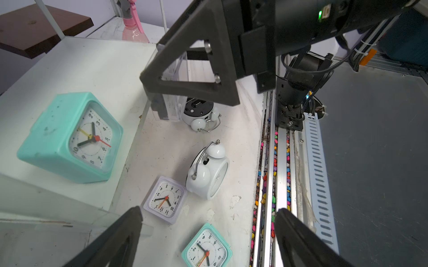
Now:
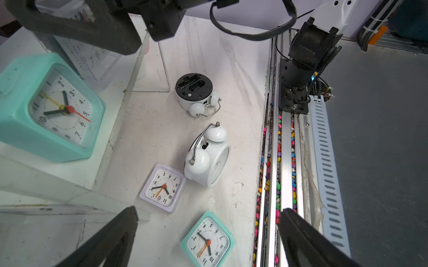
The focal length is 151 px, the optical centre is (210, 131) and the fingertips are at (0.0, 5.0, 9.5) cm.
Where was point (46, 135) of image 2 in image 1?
[78, 164]
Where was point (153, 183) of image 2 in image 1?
[156, 194]
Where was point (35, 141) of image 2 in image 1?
[70, 169]
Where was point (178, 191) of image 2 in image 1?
[179, 203]
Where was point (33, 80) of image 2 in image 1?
[73, 117]
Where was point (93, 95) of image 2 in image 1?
[114, 123]
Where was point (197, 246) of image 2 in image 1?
[196, 257]
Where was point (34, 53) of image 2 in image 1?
[71, 90]
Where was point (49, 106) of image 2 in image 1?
[81, 137]
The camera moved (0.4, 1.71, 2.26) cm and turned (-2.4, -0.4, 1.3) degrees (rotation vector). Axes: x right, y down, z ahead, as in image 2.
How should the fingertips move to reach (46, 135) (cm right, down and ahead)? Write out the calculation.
In image 1: (78, 164)
Lens distortion: small
Corrected for the turn = (78, 164) rotated by (2.4, 0.4, -1.3) degrees = (82, 160)
Parallax in x = 82 - 46 = 36 px
Pixels from centre = 82 - 210 = -128 px
Depth = (focal length × move right - pixels from centre × move ahead) / parallax = (151 × 0.4 - (-128) × 2.26) / 36 = (60.4 - (-289.28)) / 36 = 349.68 / 36 = 9.7 cm
Right of the camera = (x - centre x) × depth / focal length = (46 - 210) × 9.7 / 151 = -10.5 cm
Down from the camera = (y - centre y) × depth / focal length = (135 - 131) × 9.7 / 151 = 0.3 cm
From the fingertips = (right, down, depth) - fingertips = (-10.5, 0.3, 9.7) - (0.0, 5.0, 9.5) = (-10.5, -4.7, 0.2) cm
Between the fingers? no
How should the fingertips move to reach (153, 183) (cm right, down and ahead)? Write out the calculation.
In image 1: (156, 194)
Lens distortion: small
Corrected for the turn = (156, 194) rotated by (2.4, 0.4, -1.3) degrees = (159, 188)
Parallax in x = 159 - 153 = 6 px, too small to triangulate
Estimated depth ≈ 26.5 cm
Right of the camera ≈ -10.1 cm
Down from the camera ≈ 8.5 cm
From the fingertips = (right, down, depth) - fingertips = (-10.1, 8.5, 26.5) - (0.0, 5.0, 9.5) = (-10.1, 3.5, 17.0) cm
Between the fingers? no
